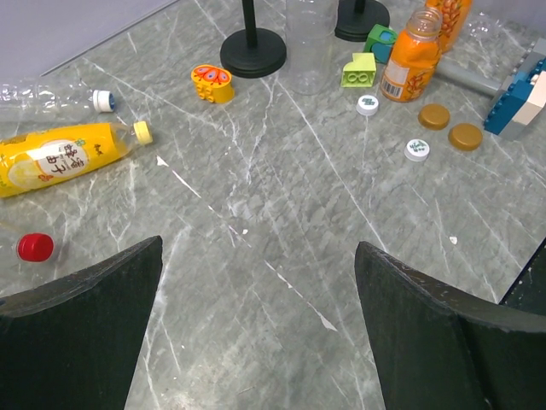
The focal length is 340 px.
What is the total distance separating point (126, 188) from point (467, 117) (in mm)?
482

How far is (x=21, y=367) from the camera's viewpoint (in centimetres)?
6.6

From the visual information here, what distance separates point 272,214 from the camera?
413 millimetres

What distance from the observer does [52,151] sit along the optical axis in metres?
0.405

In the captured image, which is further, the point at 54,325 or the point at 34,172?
the point at 34,172

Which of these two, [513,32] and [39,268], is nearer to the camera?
[39,268]

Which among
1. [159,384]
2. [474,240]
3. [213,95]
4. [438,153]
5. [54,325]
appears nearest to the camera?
[54,325]

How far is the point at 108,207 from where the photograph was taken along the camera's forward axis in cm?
42.9

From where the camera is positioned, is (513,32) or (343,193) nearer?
(343,193)

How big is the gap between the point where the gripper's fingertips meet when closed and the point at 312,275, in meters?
0.238

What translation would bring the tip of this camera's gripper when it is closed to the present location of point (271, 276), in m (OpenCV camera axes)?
(0.006, 0.060, 0.227)

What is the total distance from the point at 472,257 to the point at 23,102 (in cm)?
61.6

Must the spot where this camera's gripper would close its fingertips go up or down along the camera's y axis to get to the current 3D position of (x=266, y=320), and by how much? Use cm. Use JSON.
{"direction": "down", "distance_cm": 10.3}

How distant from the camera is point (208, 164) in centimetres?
45.4

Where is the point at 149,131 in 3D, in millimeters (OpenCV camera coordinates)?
(-169, -104, 460)

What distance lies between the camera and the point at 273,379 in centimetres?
32.7

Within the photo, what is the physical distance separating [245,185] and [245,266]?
0.358 ft

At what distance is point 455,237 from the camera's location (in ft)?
1.267

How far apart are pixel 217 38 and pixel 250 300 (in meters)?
0.458

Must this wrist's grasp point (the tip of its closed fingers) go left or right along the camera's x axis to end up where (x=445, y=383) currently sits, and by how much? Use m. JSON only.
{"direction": "right", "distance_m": 0.043}

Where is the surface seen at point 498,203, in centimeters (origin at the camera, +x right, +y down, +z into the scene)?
(27.7, -0.4, 40.4)

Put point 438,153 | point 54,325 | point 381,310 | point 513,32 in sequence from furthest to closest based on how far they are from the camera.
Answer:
point 513,32
point 438,153
point 381,310
point 54,325

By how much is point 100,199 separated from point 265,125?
245mm

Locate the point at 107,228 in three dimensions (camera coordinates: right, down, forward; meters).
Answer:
(-0.205, 0.027, 0.415)

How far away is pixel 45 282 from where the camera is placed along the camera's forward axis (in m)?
0.386

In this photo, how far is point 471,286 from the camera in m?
0.359

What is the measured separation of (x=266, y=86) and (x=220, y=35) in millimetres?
157
